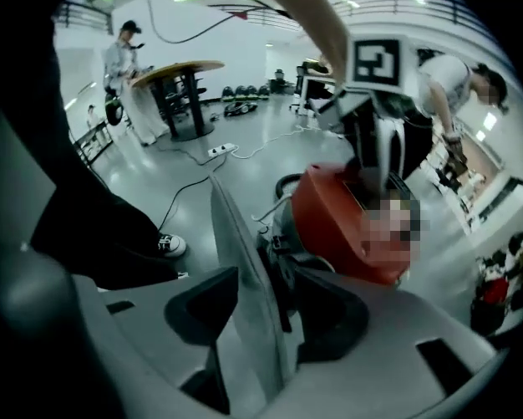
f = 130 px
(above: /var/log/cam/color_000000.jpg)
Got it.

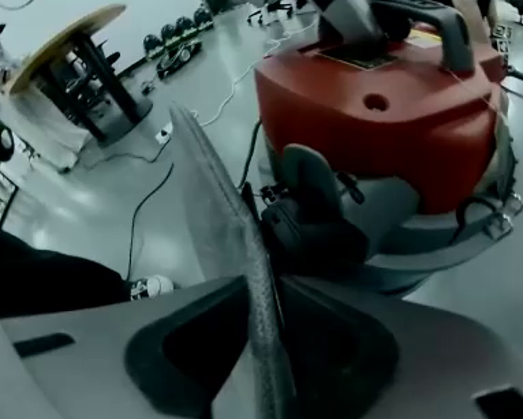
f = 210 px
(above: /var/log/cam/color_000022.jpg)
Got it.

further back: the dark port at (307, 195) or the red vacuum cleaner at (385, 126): The dark port
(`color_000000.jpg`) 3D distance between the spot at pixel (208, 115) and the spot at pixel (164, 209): 2.131 metres
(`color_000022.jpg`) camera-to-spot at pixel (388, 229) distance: 0.120 metres
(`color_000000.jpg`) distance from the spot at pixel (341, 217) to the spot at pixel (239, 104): 2.569 metres
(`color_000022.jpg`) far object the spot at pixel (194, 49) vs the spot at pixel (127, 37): The spot at pixel (127, 37)
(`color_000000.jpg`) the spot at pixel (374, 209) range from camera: 0.135 metres
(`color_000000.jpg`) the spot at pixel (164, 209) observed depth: 0.667 metres
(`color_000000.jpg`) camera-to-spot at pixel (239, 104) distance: 1.822 metres
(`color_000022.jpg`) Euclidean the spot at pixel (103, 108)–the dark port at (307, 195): 2.965 metres
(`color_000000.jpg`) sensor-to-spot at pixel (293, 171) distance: 0.899 metres
